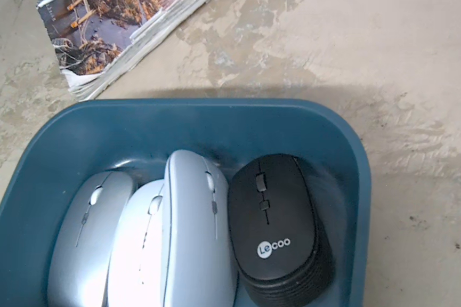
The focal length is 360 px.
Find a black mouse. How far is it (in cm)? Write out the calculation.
Pixel: (274, 230)
Endpoints: (232, 247), (320, 219)
Size in the image = sqrt((320 - 232)^2 + (247 - 219)^2) = 92 px
True size ≈ 5.7 cm
Depth = focal length * true size / size in the image = 360 * 5.7 / 92 = 22.3 cm
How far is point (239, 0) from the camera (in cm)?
35.0
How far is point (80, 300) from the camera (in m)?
0.26
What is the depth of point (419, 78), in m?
0.26
